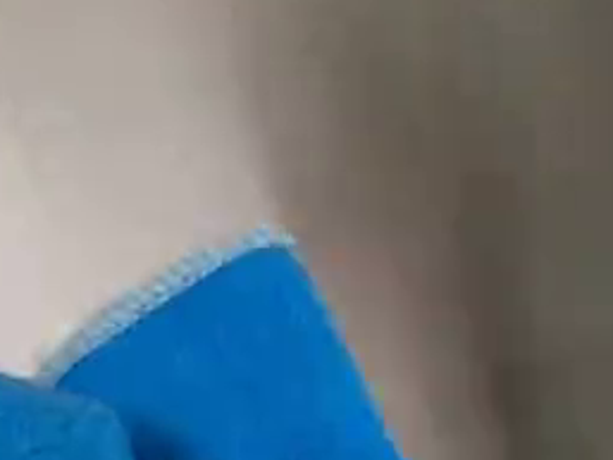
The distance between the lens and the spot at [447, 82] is 14 in.
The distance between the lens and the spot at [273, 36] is 14 in.
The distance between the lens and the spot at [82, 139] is 15 in.
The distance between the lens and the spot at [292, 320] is 6 in.
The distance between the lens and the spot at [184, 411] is 6 in.
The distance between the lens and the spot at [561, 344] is 15 in.
